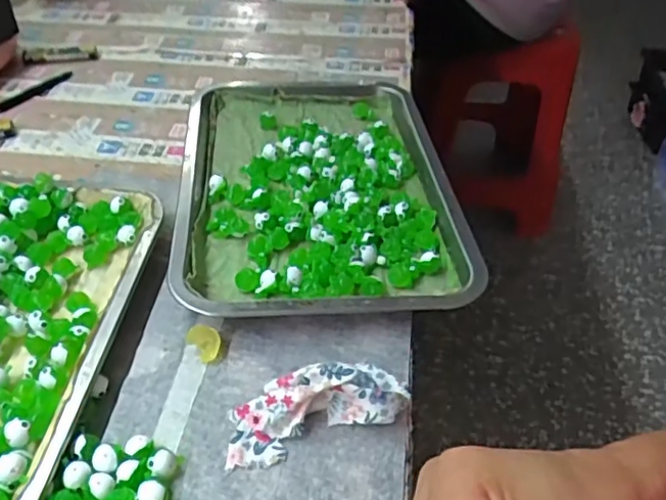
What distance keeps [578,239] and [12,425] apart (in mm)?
1249

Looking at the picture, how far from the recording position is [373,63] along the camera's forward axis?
24.07 inches

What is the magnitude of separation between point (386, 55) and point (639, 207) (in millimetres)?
1006

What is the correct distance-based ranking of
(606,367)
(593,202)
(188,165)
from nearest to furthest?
(188,165)
(606,367)
(593,202)

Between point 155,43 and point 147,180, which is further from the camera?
point 155,43

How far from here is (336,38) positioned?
2.153ft

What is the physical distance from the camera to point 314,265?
0.419m

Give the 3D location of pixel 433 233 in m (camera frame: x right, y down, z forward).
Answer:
(0.073, -0.012, 0.452)

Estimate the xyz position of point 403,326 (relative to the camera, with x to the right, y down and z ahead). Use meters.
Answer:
(0.046, 0.050, 0.402)

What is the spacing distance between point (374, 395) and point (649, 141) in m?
1.398

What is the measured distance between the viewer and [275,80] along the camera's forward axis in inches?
24.73

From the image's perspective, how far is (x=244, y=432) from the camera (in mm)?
335

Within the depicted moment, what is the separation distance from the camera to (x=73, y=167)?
51.9 cm

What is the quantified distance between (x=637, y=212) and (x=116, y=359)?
1313 millimetres

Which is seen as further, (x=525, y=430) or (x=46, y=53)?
(x=525, y=430)

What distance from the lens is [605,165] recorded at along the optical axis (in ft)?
4.897

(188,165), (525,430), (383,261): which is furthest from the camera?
(525,430)

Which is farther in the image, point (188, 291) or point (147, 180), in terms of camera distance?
point (147, 180)

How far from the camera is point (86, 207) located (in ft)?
1.491

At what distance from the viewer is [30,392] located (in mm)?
343

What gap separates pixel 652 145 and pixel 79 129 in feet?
4.427

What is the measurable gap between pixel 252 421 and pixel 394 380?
0.089 m

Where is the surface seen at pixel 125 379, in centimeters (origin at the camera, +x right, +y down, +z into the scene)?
(-12.6, 7.9, 36.4)
